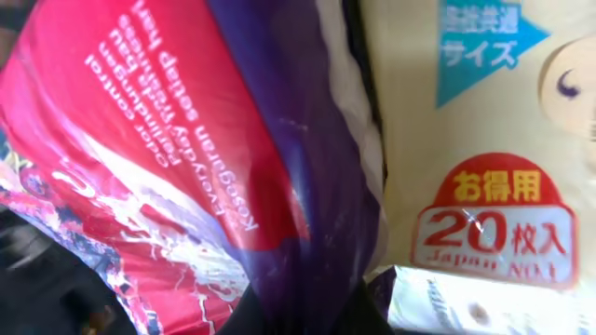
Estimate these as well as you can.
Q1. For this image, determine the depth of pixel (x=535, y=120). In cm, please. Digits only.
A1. 12.0

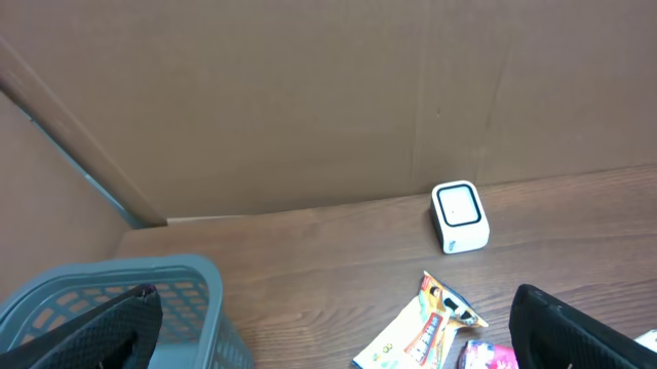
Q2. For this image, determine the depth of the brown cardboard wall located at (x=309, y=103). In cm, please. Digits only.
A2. 61.1

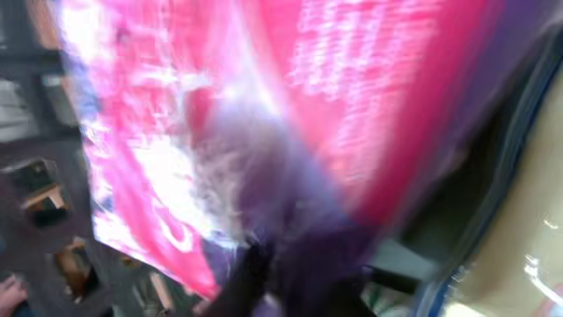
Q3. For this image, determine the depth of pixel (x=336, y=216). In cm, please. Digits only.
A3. 7.9

